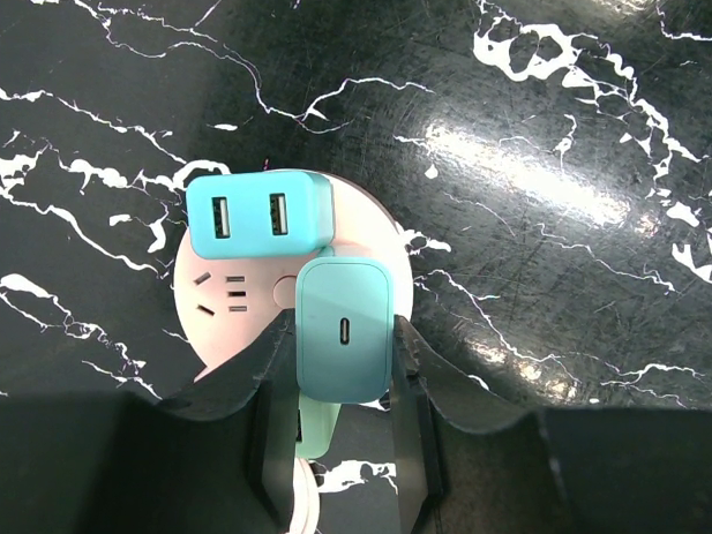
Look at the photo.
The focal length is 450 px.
**Give me the depth of the plug near (x=343, y=318).
1. 20.3cm
2. 12.5cm**
2

**Give me the depth of the round socket near (x=215, y=324).
1. 43.1cm
2. 19.0cm
3. 28.6cm**
2

**Give me the depth of the spot at (x=164, y=228).
1. 21.4cm
2. 45.2cm**
1

